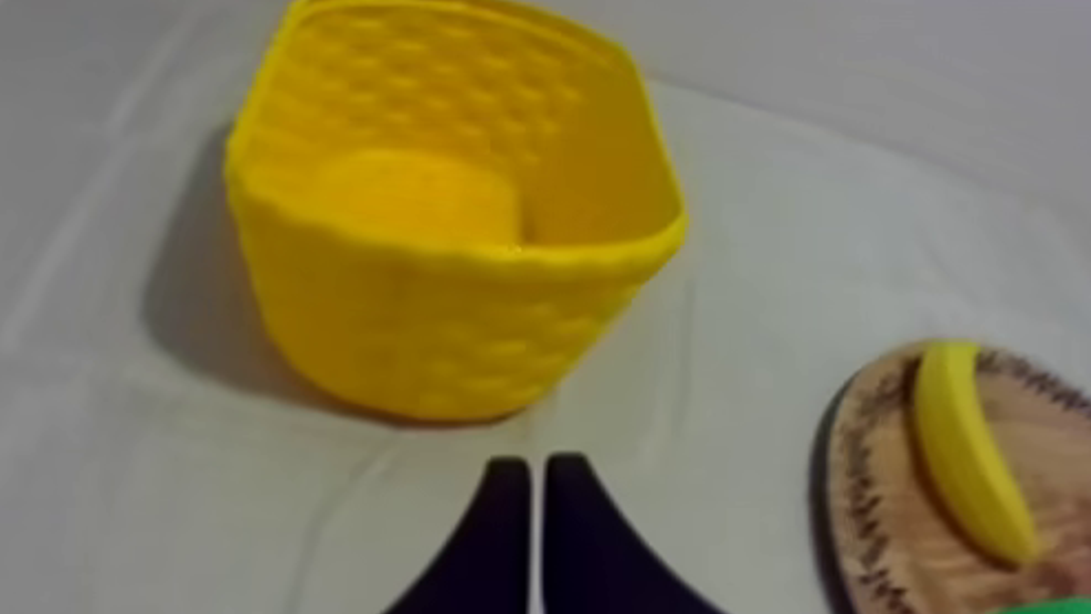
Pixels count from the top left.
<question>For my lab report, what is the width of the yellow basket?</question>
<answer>180 mm.</answer>
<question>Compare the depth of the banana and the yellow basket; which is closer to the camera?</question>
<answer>The yellow basket.</answer>
